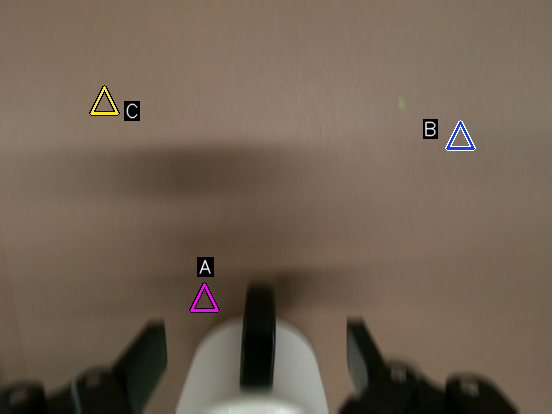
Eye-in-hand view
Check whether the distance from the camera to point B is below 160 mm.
no

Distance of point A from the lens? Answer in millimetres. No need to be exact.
Roughly 224 mm from the viewpoint.

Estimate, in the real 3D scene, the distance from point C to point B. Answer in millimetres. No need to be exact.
218 mm or so.

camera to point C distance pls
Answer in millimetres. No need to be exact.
Approximately 197 mm.

